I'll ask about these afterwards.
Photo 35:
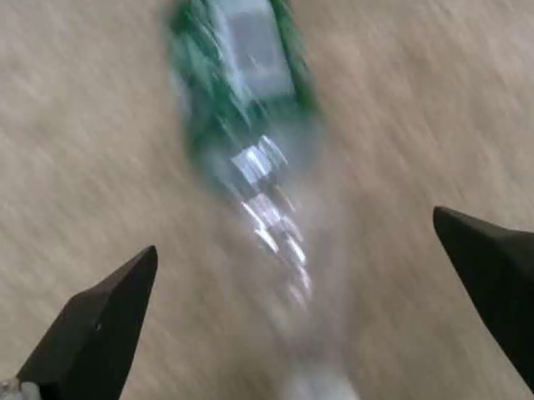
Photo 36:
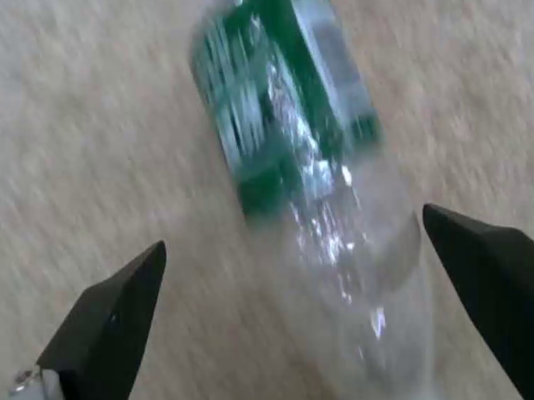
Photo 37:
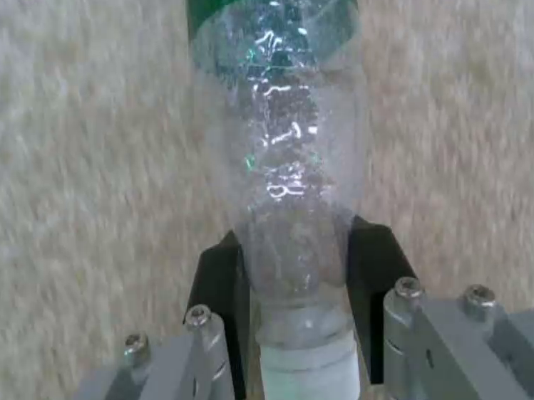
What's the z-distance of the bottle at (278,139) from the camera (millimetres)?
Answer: Somewhere near 104 mm.
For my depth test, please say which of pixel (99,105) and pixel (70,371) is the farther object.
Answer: pixel (99,105)
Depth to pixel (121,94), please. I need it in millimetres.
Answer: Around 143 mm.
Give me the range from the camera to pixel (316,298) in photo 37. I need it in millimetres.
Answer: Roughly 110 mm from the viewpoint.
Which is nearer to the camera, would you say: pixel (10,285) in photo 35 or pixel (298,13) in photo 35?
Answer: Looks like pixel (10,285) in photo 35.
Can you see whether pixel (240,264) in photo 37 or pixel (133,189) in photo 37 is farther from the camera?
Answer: pixel (133,189) in photo 37
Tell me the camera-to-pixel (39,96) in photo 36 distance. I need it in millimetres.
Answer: 145 mm.
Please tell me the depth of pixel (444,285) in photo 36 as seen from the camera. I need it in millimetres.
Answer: That's 157 mm.
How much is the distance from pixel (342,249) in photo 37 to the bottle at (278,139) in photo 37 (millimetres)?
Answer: Somewhere around 34 mm.
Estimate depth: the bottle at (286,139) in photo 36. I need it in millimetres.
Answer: I'd say 107 mm.
